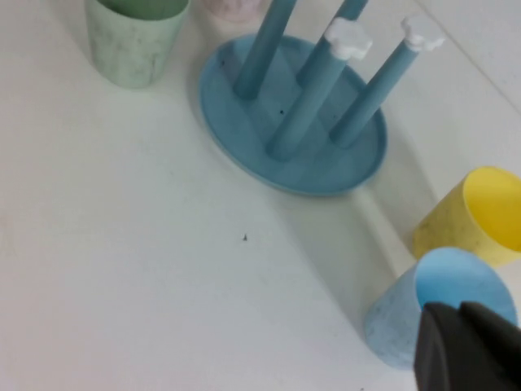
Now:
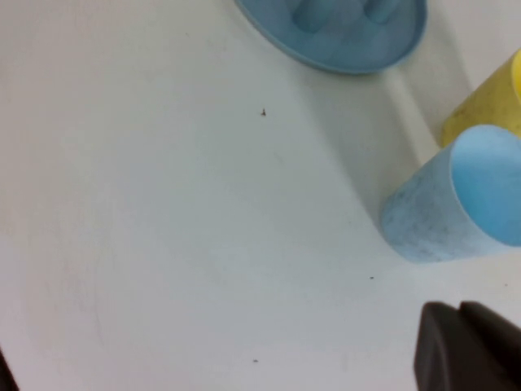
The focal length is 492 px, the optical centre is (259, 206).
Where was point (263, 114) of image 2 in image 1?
[244, 239]
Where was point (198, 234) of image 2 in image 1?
[188, 364]
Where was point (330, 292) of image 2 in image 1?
out of view
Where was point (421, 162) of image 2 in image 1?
[397, 272]
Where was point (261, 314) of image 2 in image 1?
out of view
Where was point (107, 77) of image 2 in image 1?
[101, 221]
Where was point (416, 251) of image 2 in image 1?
[397, 364]
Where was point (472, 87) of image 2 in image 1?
[436, 197]
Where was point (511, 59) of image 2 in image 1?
[462, 181]
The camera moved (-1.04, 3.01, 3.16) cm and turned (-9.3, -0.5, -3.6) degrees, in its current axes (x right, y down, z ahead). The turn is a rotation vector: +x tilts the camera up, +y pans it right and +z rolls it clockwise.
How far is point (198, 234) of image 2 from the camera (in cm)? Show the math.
Match in image 1: (188, 364)
Lens distortion: small
With the camera's turn undone = (188, 364) rotated by (9.3, 0.5, 3.6) degrees = (188, 275)
Shift in y = 275 - 234 = 41 px
Pixels from centre = 275 - 206 = 69 px
Depth = (focal length × move down - pixels from centre × move ahead) / shift = (492 × 3.01 - 69 × 3.16) / 41 = (1480.92 - 218.04) / 41 = 1262.88 / 41 = 30.8 cm
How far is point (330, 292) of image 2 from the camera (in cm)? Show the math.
Match in image 1: out of view, so can't triangulate
Depth by eye ≈ 33.2 cm
